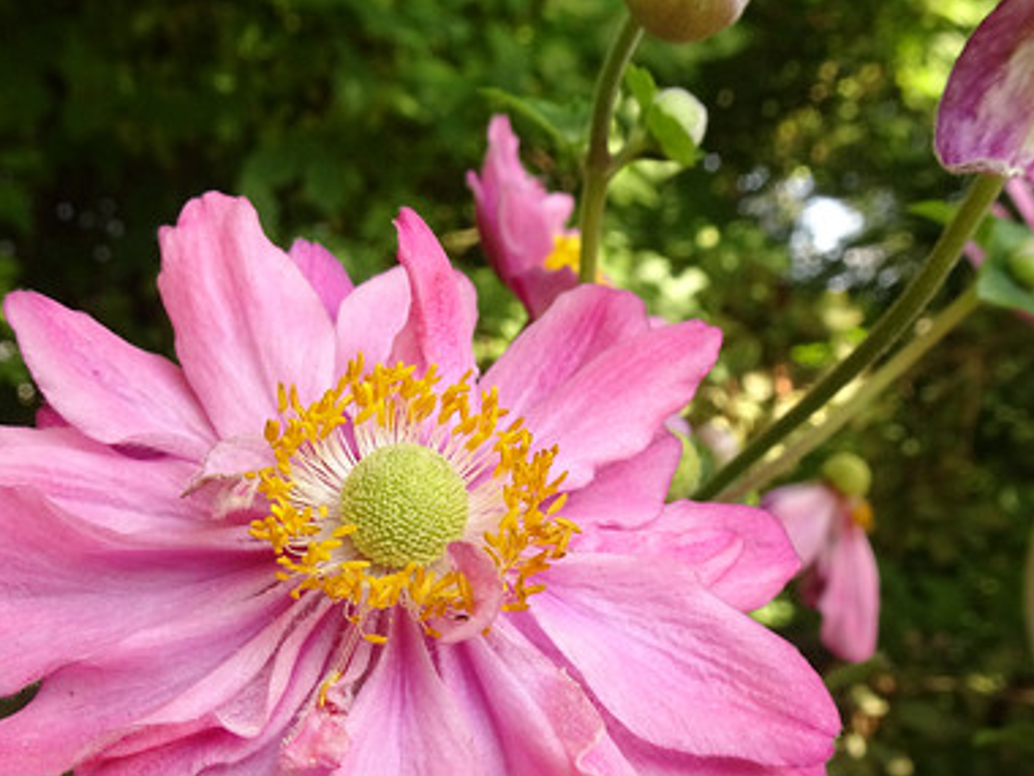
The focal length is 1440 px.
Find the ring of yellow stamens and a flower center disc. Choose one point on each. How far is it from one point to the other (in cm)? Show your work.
Ring of yellow stamens: at (406, 494), depth ≈ 11.4 cm
Flower center disc: at (404, 505), depth ≈ 11.3 cm
Offset across the image ≈ 0.1 cm
Depth offset = 11.4 − 11.3 = 0.1 cm
Distance = √(offset across the image² + depth offset²) = √(0.1² + 0.1²) = 0.1 cm
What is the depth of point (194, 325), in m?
0.114
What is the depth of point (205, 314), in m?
0.114
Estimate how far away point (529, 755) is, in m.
0.107
